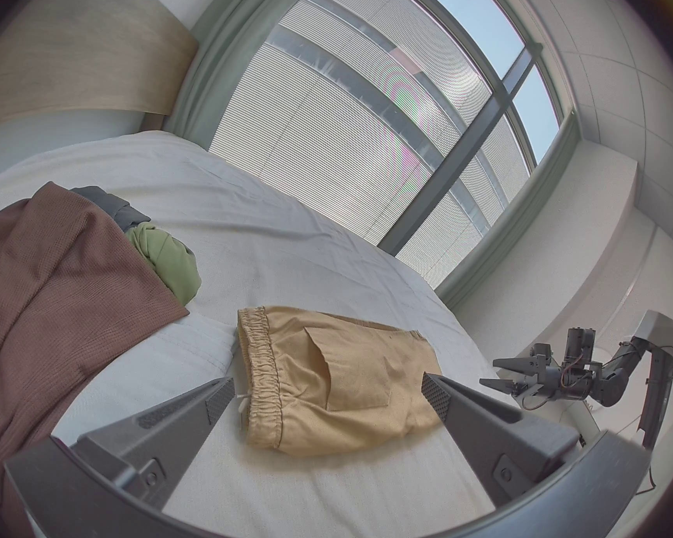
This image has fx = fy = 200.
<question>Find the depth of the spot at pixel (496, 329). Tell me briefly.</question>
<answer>The spot at pixel (496, 329) sits 1539 mm from the camera.</answer>
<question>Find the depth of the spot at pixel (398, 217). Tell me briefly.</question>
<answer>The spot at pixel (398, 217) sits 1440 mm from the camera.</answer>
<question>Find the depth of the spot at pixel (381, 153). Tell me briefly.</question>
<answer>The spot at pixel (381, 153) sits 1139 mm from the camera.</answer>
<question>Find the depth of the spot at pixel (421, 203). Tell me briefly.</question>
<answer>The spot at pixel (421, 203) sits 1363 mm from the camera.</answer>
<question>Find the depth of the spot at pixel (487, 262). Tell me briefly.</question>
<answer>The spot at pixel (487, 262) sits 1656 mm from the camera.</answer>
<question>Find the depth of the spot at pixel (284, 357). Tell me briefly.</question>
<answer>The spot at pixel (284, 357) sits 208 mm from the camera.</answer>
